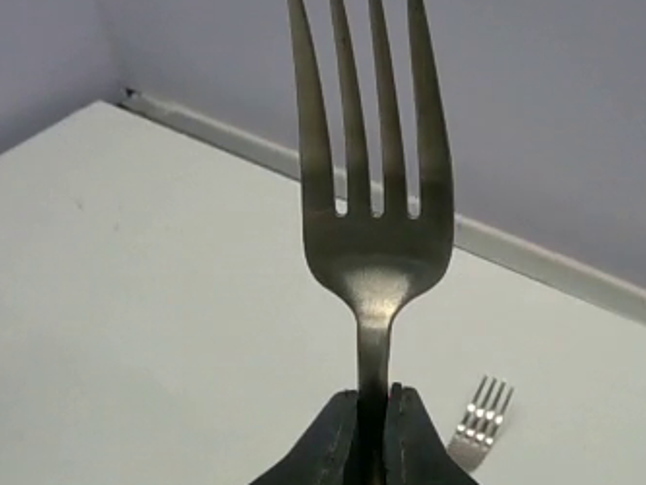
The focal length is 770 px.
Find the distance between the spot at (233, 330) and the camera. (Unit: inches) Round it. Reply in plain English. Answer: The distance from the camera to the spot at (233, 330) is 23 inches.
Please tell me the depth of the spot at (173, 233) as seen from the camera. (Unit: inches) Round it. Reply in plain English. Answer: From where the picture was taken, the spot at (173, 233) is about 26 inches away.
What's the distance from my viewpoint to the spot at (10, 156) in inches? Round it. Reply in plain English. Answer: The camera's distance to the spot at (10, 156) comes out to 30 inches.
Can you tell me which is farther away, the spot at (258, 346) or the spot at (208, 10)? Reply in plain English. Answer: Checking the spot at (258, 346) against the spot at (208, 10), the farther from the camera turns out to be the spot at (208, 10).
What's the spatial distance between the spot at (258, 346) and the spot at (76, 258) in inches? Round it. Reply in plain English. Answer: Taking depth into account, the spot at (258, 346) and the spot at (76, 258) are 7 inches apart.
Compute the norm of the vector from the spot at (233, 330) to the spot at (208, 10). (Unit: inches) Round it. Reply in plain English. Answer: The segment joining the spot at (233, 330) and the spot at (208, 10) has a length of 13 inches.
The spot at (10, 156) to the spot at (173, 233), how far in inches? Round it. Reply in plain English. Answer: The estimated distance from the spot at (173, 233) to the spot at (10, 156) is 9 inches.
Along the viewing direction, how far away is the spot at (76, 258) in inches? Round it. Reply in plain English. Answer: The spot at (76, 258) has a depth from the camera of 26 inches.
